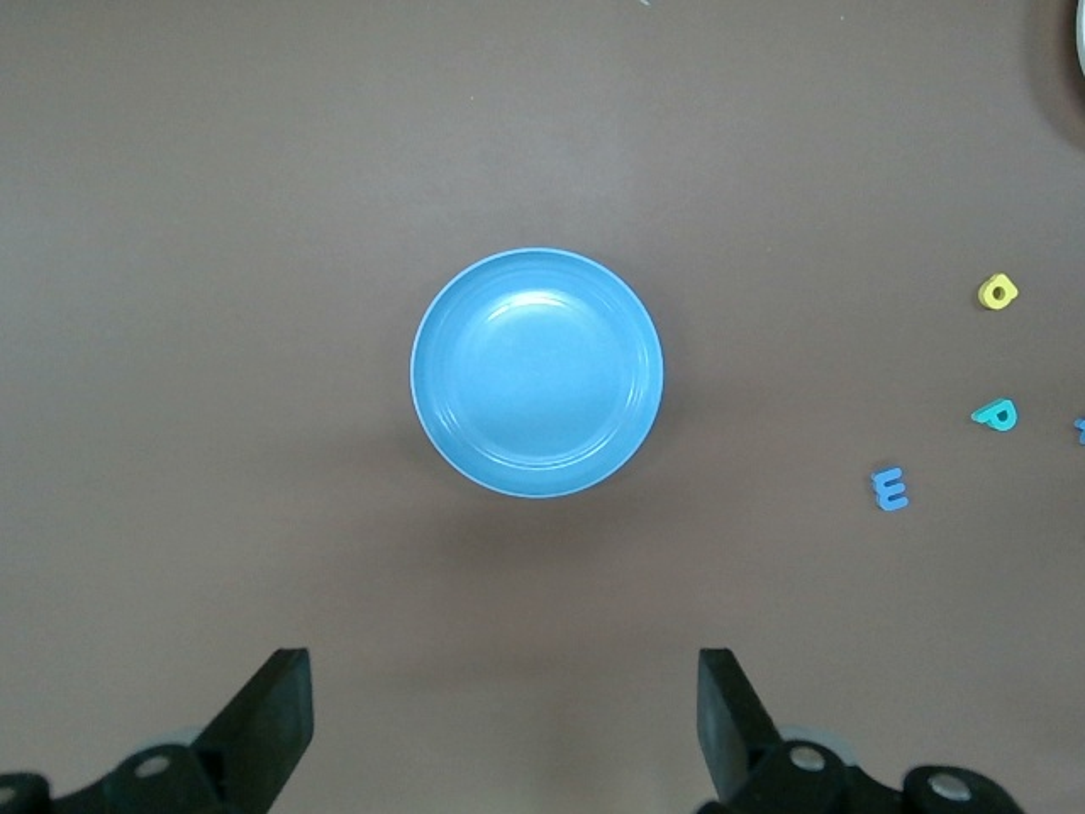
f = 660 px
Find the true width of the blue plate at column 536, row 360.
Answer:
197 mm.
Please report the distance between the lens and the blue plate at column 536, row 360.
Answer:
532 mm.
